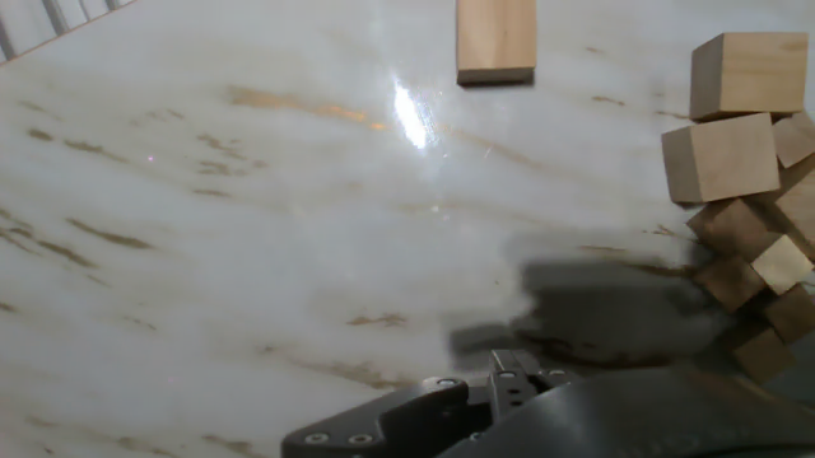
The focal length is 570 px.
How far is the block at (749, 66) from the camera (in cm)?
34.6
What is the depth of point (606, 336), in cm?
41.8
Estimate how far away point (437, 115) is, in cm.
41.5
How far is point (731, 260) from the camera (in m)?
0.380
